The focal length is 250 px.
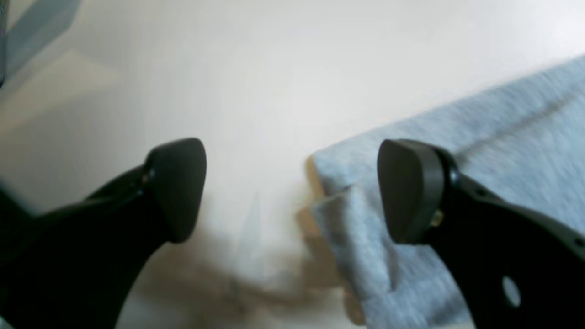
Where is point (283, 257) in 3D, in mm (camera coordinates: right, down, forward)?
(-12, 81, 222)

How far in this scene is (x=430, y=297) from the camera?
0.174 m

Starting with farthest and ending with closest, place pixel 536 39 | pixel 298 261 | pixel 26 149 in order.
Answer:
pixel 26 149
pixel 298 261
pixel 536 39

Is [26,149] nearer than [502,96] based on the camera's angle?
No

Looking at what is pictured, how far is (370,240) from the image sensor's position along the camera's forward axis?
0.181 meters

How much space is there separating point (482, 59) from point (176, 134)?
0.263 meters

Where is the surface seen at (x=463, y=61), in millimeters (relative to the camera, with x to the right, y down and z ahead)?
(106, -68, 158)

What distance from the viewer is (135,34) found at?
0.262 metres

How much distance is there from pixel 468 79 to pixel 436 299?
0.150 metres

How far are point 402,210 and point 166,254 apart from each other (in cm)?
28.6

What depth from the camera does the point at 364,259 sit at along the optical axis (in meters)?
0.180

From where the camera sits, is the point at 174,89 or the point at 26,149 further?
the point at 26,149

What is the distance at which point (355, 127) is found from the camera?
187mm

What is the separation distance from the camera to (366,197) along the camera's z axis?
7.17 inches

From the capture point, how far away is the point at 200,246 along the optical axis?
0.261m

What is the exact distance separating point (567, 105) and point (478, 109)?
4.4 cm

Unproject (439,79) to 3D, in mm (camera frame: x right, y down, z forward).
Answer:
(94, -58, 163)

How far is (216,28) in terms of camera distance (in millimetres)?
223

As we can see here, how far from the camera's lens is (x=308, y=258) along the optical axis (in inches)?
8.40

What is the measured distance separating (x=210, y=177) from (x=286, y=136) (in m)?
0.091

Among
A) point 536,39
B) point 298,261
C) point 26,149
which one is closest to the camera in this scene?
point 536,39

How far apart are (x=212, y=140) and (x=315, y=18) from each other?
0.457 ft

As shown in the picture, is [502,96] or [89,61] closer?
[502,96]
